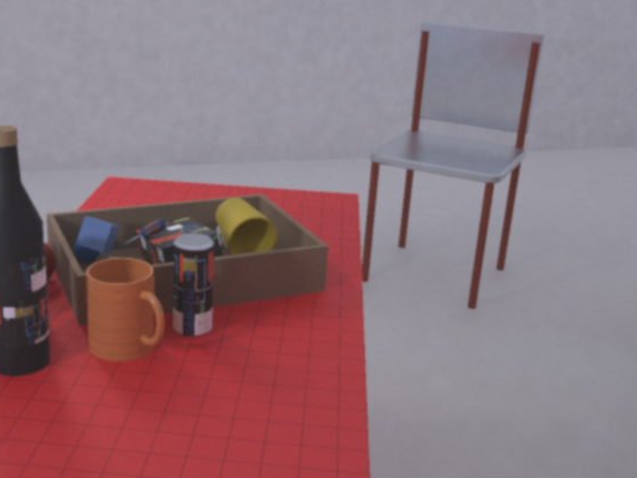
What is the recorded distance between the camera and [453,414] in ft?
7.07

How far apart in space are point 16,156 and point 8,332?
21.3 centimetres

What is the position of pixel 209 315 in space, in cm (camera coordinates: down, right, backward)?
(10.3, -14.9, -111.4)

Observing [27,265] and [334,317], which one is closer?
[27,265]

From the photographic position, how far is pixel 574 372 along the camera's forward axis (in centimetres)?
240.8

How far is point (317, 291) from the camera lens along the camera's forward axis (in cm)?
127.9

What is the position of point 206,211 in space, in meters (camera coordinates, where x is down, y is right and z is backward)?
(-0.048, -0.194, -1.425)

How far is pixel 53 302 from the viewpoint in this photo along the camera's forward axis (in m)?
1.18

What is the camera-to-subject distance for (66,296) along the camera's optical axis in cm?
120.1

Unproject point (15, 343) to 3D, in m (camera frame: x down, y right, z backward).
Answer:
(0.127, -0.365, -0.971)

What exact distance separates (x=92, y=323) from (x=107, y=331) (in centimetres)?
2.5

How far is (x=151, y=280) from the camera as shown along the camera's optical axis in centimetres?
103.7

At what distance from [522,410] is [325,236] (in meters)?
0.97

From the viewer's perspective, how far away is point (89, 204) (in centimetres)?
158.3

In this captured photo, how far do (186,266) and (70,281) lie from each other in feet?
0.64

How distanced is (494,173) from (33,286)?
188.2 cm

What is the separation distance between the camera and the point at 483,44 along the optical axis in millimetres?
2870

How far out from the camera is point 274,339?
112.7 centimetres

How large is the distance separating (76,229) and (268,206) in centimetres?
32.9
